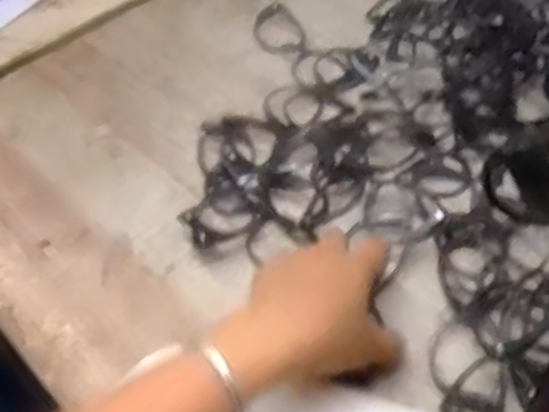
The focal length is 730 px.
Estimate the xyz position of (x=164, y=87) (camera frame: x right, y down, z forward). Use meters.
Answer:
(-0.124, -0.136, 0.831)

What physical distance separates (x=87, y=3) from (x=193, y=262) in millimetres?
486

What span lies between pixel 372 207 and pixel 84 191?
0.939 feet

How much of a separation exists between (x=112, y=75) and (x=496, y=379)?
56.7 cm

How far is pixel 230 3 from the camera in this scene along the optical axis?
3.036 feet

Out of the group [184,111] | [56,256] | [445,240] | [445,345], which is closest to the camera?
[445,345]

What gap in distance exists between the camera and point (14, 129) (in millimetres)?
811

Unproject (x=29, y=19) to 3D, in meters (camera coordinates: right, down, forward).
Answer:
(-0.323, -0.247, 0.968)

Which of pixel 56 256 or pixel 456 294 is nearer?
pixel 456 294

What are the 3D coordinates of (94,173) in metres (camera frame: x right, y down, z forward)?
(-0.180, -0.034, 0.751)

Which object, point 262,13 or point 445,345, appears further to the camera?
point 262,13

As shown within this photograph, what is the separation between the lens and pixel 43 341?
622mm

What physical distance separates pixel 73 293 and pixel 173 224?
0.345ft

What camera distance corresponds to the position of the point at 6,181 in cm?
76.4

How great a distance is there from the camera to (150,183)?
2.388ft

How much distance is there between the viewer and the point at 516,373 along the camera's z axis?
1.723ft

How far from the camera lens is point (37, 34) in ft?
3.092

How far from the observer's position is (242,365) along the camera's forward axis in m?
0.458

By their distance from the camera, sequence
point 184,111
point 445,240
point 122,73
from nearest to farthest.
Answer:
point 445,240 → point 184,111 → point 122,73

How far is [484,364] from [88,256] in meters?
0.358

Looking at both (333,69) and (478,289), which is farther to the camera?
(333,69)

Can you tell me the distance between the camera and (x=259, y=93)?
78.1cm

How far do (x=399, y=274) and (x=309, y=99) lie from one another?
9.32 inches
